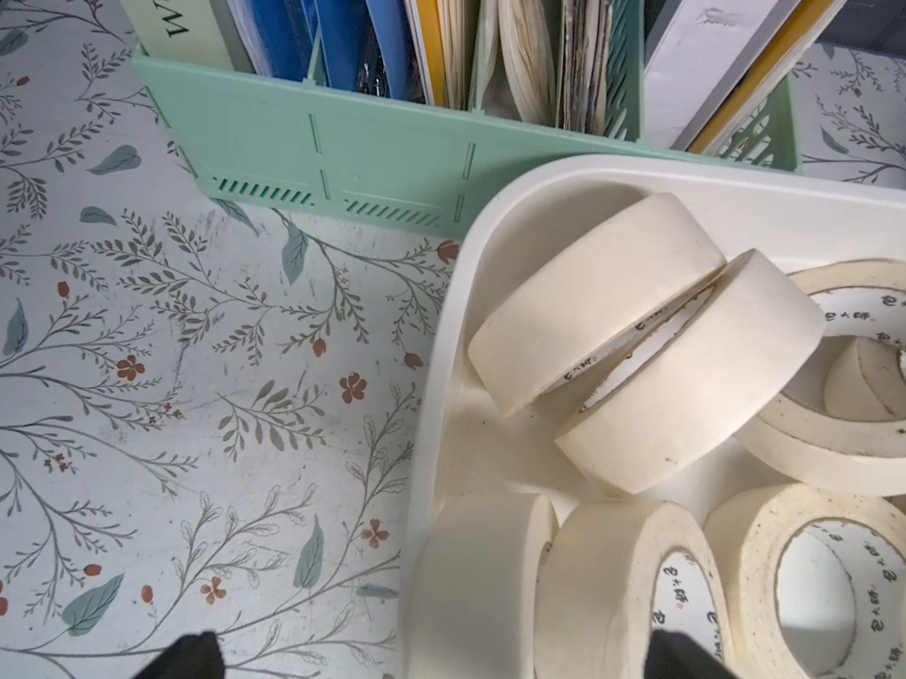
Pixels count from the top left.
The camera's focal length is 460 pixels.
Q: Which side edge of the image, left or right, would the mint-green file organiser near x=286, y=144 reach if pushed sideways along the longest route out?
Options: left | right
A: right
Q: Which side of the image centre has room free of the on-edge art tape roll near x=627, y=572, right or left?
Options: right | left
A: left
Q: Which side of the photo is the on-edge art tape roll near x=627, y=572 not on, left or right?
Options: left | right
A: left
